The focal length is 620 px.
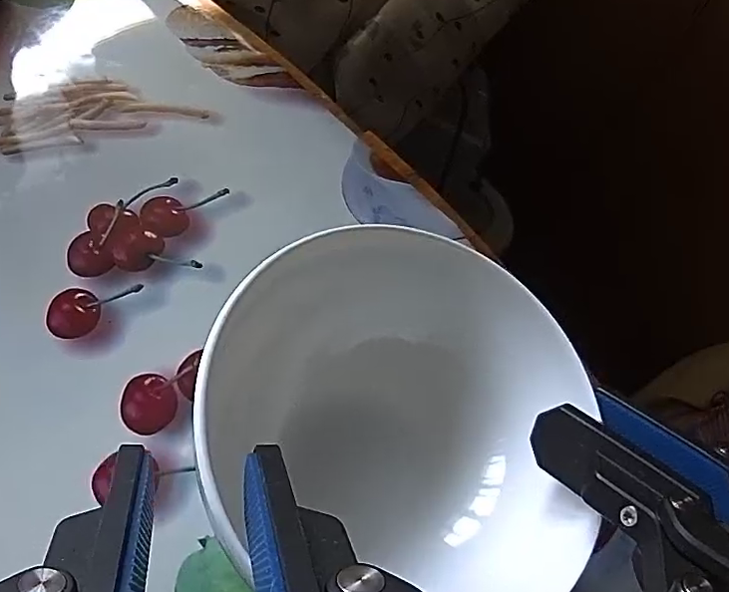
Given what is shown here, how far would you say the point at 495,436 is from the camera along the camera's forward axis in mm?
165

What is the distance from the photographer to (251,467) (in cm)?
10.8

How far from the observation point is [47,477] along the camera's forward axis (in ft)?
0.499

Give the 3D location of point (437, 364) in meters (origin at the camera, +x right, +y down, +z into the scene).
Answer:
(0.020, 0.018, 0.166)

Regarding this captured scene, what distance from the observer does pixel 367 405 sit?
0.157m

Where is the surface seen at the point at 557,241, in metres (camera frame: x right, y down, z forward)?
(0.300, -0.081, 0.906)

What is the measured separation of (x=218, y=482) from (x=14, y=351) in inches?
3.71

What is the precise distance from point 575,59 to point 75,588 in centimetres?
86.8

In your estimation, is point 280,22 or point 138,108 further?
point 280,22

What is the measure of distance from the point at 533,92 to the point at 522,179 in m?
0.132

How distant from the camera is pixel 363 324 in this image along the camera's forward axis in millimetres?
158

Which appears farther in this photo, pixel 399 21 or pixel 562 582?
pixel 399 21

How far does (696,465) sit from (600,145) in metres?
0.754

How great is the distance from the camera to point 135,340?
18.5cm

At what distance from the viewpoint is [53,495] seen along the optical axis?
0.494 feet

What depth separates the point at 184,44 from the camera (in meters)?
0.268

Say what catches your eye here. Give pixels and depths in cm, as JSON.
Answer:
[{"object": "white bowl", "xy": [397, 419], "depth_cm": 16.0}]

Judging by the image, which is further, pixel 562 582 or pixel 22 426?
pixel 22 426
